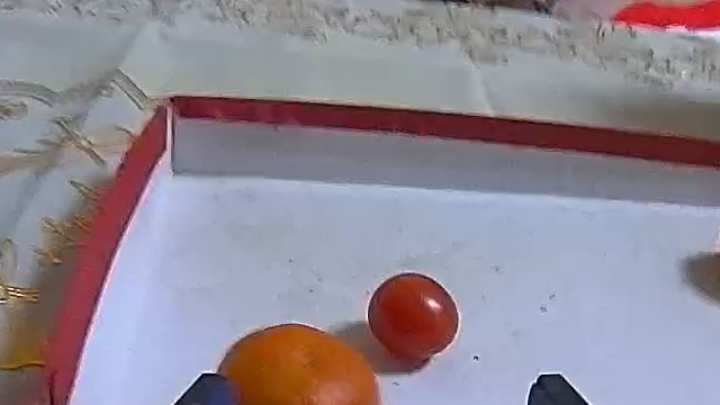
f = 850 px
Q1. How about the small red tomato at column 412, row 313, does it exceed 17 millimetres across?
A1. Yes.

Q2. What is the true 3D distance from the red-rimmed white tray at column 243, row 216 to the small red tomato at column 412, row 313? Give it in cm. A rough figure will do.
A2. 10 centimetres.

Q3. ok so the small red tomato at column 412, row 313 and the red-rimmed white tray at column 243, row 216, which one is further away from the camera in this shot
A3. The red-rimmed white tray.

